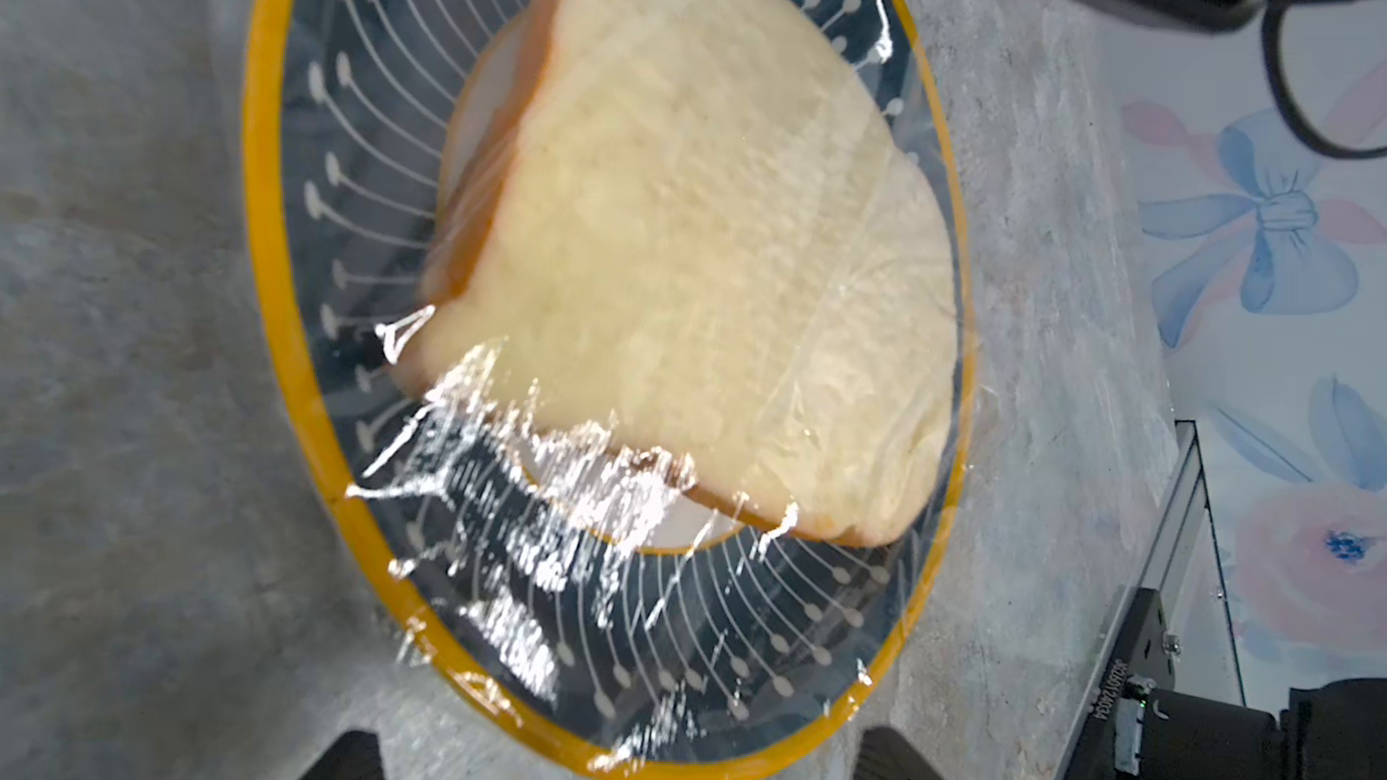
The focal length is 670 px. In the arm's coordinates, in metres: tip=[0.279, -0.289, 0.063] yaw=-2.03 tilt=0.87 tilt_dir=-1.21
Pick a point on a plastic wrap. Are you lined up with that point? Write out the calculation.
Plastic wrap: at (509, 488)
Where the gripper would land if lowered vertically: (562, 720)
Error right in the picture ~ -0.010 m
Error up in the picture ~ 0.034 m
Picture right, in the arm's axes = (cos(yaw), sin(yaw)) = (cos(-2.03), sin(-2.03)) = (-0.443, -0.896)
Picture up, in the arm's axes = (-sin(yaw), cos(yaw)) = (0.896, -0.443)
Move = error right * picture right + error up * picture up = -0.010 * (-0.443, -0.896) + 0.034 * (0.896, -0.443) = (0.035, -0.006) m
New position = tip + move = (0.279, -0.289) + (0.035, -0.006) = (0.314, -0.295) m
Distance to move = sqrt(0.035**2 + (-0.006)**2) = 0.036 m
Lined up (within 0.02 m)? 0.036 >= 0.02, so no
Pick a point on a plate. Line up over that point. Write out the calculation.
Plate: at (254, 157)
Where the gripper would land if lowered vertically: (562, 720)
Error right in the picture ~ -0.048 m
Error up in the picture ~ 0.073 m
Picture right, in the arm's axes = (cos(yaw), sin(yaw)) = (cos(-2.03), sin(-2.03)) = (-0.443, -0.896)
Picture up, in the arm's axes = (-sin(yaw), cos(yaw)) = (0.896, -0.443)
Move = error right * picture right + error up * picture up = -0.048 * (-0.443, -0.896) + 0.073 * (0.896, -0.443) = (0.087, 0.011) m
New position = tip + move = (0.279, -0.289) + (0.087, 0.011) = (0.366, -0.278) m
Distance to move = sqrt(0.087**2 + 0.011**2) = 0.088 m
Lined up already (within 0.02 m)? 0.088 >= 0.02, so no
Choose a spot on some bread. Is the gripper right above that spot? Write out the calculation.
Bread: at (715, 228)
Where the gripper would land if lowered vertically: (562, 720)
Error right in the picture ~ 0.026 m
Error up in the picture ~ 0.078 m
Picture right, in the arm's axes = (cos(yaw), sin(yaw)) = (cos(-2.03), sin(-2.03)) = (-0.443, -0.896)
Picture up, in the arm's axes = (-sin(yaw), cos(yaw)) = (0.896, -0.443)
Move = error right * picture right + error up * picture up = 0.026 * (-0.443, -0.896) + 0.078 * (0.896, -0.443) = (0.058, -0.058) m
New position = tip + move = (0.279, -0.289) + (0.058, -0.058) = (0.337, -0.347) m
Distance to move = sqrt(0.058**2 + (-0.058)**2) = 0.082 m
Lined up (within 0.02 m)? 0.082 >= 0.02, so no
